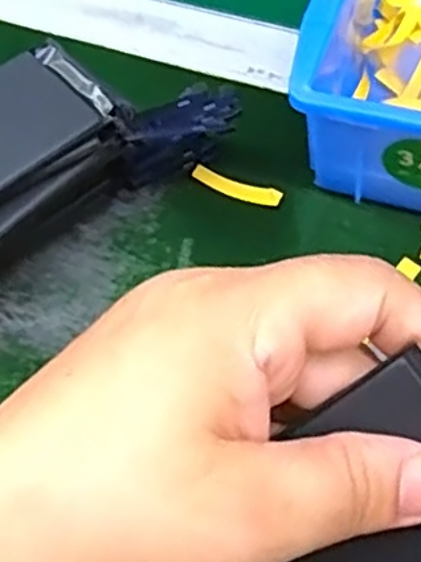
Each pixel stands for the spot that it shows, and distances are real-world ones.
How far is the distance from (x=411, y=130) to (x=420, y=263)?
56mm

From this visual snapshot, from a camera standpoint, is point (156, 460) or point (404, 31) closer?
point (156, 460)

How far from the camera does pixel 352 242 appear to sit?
292mm

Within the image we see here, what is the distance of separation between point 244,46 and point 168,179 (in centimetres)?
8.4

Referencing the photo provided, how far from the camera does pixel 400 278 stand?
0.17 metres

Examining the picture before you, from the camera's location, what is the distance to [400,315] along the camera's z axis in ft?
0.54

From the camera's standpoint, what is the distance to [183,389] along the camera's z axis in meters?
0.14

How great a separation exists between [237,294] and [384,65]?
0.20 meters

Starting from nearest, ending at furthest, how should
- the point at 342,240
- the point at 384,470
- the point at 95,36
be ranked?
the point at 384,470 < the point at 342,240 < the point at 95,36

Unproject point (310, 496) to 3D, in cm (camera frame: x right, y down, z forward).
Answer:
(1.9, 4.1, 15.2)

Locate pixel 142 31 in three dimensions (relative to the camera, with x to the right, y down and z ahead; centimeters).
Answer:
(-3.3, -12.0, 35.9)

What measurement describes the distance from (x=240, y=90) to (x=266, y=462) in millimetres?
215

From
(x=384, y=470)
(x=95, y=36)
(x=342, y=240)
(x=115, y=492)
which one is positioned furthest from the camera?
(x=95, y=36)

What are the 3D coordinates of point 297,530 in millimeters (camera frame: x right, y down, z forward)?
(17, 46, 151)

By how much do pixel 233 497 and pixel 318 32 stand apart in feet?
0.58

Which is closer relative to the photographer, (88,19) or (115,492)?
(115,492)

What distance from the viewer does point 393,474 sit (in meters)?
0.16

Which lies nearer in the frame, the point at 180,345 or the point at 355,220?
the point at 180,345

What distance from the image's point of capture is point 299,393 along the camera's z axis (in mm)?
176

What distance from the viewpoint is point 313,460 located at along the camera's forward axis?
0.16 meters

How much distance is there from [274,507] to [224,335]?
0.106 ft

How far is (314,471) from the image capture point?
0.16 m

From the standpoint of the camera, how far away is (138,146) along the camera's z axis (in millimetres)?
291
